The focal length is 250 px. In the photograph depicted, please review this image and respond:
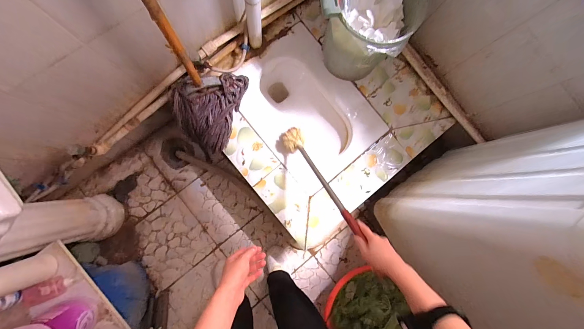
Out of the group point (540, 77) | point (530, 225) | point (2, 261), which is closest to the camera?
point (530, 225)

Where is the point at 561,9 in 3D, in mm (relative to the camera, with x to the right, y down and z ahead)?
(677, -390, 638)

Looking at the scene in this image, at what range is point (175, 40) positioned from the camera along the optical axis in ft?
2.09

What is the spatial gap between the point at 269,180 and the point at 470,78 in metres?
0.89

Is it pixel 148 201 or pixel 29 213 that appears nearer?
pixel 29 213

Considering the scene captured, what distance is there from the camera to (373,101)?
3.415 ft

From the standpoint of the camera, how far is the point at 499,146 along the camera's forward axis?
997 millimetres

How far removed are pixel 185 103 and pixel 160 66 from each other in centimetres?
13.2

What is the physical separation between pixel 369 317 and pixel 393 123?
79.1cm

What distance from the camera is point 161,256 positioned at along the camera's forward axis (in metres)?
1.08

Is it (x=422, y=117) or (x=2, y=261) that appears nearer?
(x=2, y=261)

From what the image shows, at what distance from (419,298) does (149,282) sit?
41.81 inches

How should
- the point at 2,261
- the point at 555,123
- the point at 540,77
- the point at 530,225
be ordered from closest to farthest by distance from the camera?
1. the point at 530,225
2. the point at 2,261
3. the point at 540,77
4. the point at 555,123

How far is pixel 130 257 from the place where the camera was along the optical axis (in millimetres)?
1073

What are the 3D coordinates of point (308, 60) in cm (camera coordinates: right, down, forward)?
(6.9, -44.2, 108.3)

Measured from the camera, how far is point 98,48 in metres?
0.63

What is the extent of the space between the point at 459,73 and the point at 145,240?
4.853 ft

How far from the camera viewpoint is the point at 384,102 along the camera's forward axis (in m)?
1.04

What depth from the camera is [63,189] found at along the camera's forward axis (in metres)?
0.97

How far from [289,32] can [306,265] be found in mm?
1010

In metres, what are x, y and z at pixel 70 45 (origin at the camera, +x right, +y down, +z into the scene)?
(-0.493, -0.264, 0.564)

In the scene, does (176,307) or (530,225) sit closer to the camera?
(530,225)

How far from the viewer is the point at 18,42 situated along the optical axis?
0.49 metres
